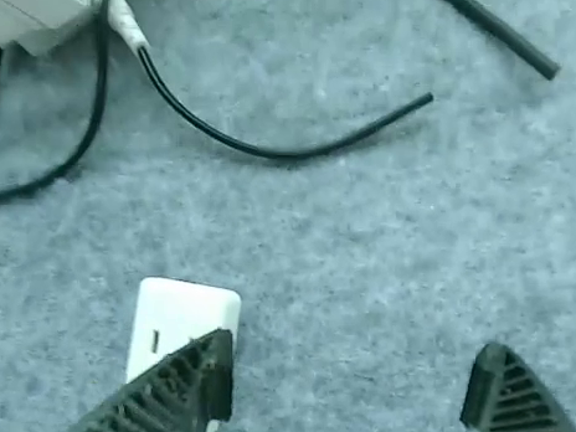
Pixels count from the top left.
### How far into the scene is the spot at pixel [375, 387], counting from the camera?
Somewhere near 6.7 in.

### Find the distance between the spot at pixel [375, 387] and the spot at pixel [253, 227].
It comes to 2.5 in.

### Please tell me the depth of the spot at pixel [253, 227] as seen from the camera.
The camera is 7.4 in from the spot at pixel [253, 227].

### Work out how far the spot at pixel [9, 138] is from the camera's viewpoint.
Its depth is about 8.4 in.

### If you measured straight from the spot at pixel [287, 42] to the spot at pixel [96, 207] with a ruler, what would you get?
Roughly 3.6 in in a straight line.

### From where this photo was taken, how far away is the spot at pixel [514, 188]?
About 7.2 in from the camera.

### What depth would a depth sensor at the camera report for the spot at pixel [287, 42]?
8.2 in or so.

